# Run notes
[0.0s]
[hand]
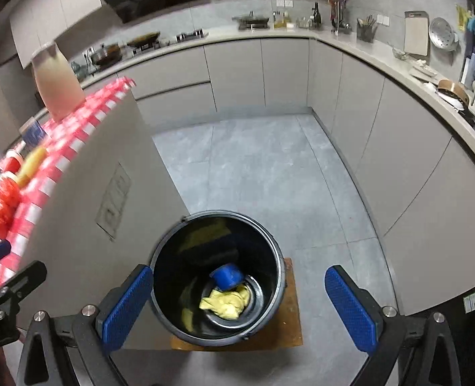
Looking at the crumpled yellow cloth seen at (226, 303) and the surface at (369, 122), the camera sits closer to the crumpled yellow cloth seen at (226, 303).
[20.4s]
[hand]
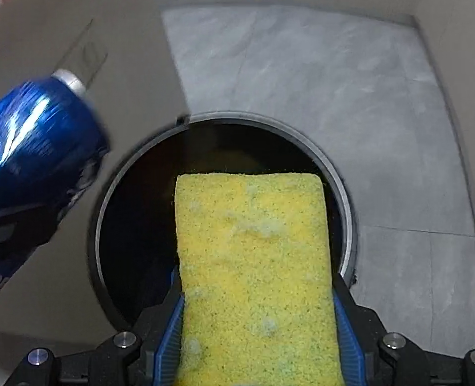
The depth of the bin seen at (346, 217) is 247 mm.
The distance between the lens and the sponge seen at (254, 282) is 104 mm.
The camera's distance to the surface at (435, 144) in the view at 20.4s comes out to 1051 mm.
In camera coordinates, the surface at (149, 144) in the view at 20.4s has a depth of 306 mm.
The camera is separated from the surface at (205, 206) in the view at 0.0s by 1255 mm.
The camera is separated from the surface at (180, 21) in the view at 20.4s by 1569 mm.
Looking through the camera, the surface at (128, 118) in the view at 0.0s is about 527 mm away.
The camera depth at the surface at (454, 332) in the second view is 732 mm.
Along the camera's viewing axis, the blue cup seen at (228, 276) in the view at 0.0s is 481 mm out.
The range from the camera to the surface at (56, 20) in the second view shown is 313 mm.
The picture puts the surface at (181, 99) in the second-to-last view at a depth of 1646 mm.
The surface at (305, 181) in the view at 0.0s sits 1286 mm from the camera.
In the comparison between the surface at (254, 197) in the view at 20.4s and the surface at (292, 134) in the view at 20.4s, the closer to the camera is the surface at (254, 197) in the view at 20.4s.
